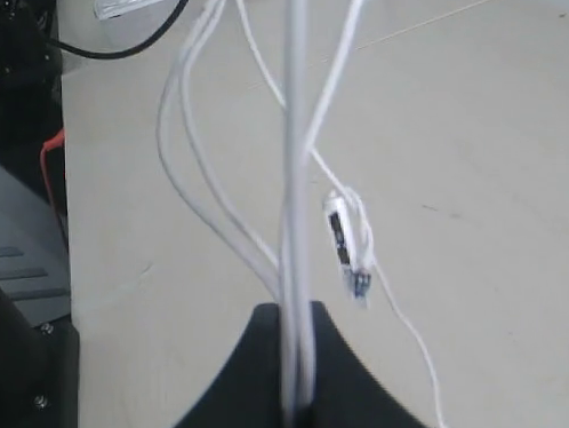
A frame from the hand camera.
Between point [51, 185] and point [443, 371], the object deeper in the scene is point [51, 185].
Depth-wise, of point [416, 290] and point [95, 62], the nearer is point [416, 290].
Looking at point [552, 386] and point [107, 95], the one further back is point [107, 95].
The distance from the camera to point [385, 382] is 41.5 centimetres.
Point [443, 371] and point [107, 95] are 70.2 centimetres apart.
